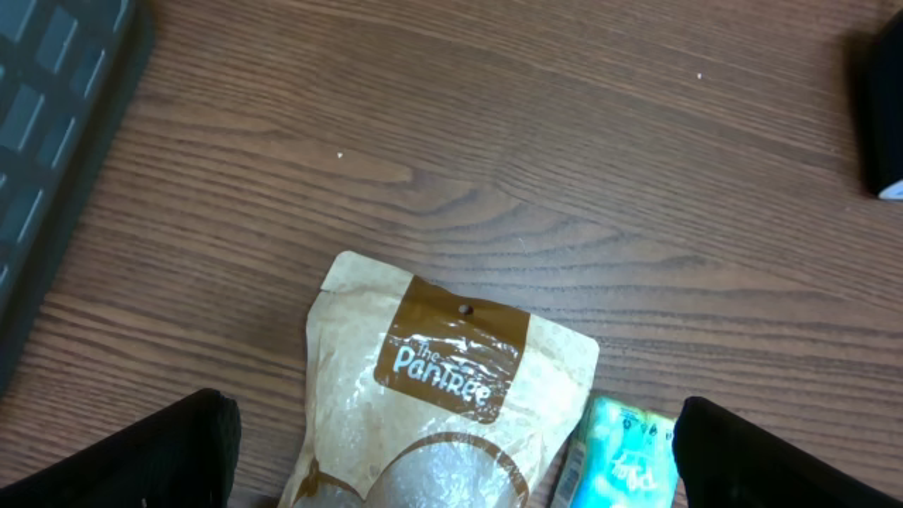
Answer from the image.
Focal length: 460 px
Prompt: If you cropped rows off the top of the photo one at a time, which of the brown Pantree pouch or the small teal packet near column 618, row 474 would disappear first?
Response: The brown Pantree pouch.

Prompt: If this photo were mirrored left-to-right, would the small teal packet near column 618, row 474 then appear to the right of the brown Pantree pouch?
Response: No.

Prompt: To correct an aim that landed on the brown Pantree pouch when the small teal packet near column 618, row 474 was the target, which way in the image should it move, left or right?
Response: Right.

